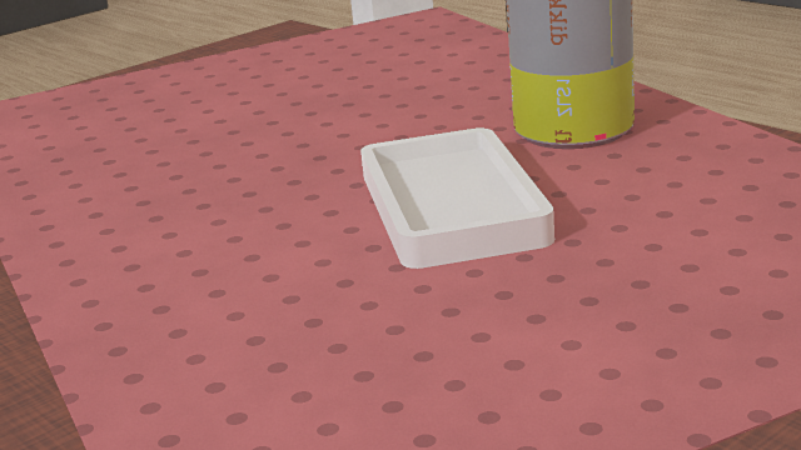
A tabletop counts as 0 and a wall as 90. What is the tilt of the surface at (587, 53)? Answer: about 90°
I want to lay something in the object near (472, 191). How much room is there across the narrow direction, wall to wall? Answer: about 5.9 centimeters
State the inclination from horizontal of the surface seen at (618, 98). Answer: about 90°
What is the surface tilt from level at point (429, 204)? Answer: about 0°
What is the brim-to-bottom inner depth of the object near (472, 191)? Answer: about 1.0 centimeters
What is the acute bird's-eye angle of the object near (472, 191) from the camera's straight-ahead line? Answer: about 8°
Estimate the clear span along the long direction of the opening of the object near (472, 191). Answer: about 11.2 centimeters
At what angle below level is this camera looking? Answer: about 24°
